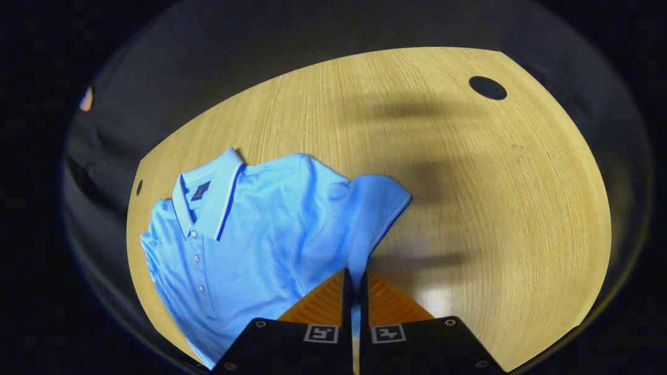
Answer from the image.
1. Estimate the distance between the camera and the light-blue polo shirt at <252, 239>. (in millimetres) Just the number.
179
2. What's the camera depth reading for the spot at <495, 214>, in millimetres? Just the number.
113
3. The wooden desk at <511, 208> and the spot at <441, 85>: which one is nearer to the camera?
wooden desk at <511, 208>
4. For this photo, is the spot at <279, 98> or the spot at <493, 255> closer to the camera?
spot at <493, 255>
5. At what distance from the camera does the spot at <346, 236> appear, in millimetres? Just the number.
151
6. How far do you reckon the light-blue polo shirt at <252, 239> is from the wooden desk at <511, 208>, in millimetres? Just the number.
235
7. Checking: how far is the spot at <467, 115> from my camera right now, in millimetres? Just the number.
147
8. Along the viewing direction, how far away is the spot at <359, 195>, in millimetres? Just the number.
155
